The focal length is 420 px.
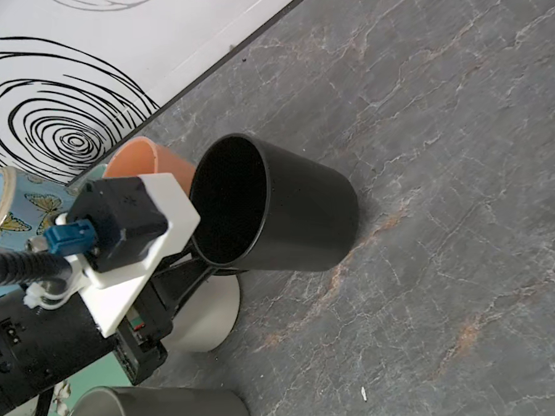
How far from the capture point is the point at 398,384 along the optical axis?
269mm

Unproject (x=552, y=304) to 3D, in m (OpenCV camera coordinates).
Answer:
(0.166, 0.054, 0.225)

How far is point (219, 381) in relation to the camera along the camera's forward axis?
37.5 cm

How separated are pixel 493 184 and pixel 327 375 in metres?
0.179

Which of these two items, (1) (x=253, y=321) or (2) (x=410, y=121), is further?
(1) (x=253, y=321)

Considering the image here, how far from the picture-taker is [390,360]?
0.279 metres

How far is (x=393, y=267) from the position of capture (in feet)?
0.984

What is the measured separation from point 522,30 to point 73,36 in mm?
491

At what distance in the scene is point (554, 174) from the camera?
0.248 metres

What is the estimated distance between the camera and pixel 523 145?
26.6 cm

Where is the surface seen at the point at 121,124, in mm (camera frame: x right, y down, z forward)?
(-220, -111, 659)

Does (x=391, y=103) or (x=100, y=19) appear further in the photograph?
(x=100, y=19)

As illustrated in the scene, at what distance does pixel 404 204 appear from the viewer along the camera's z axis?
0.310 metres

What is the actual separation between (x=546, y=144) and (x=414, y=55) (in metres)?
0.137

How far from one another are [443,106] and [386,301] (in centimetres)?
14.9

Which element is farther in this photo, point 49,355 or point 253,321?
point 253,321

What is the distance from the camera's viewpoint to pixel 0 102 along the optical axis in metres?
0.621
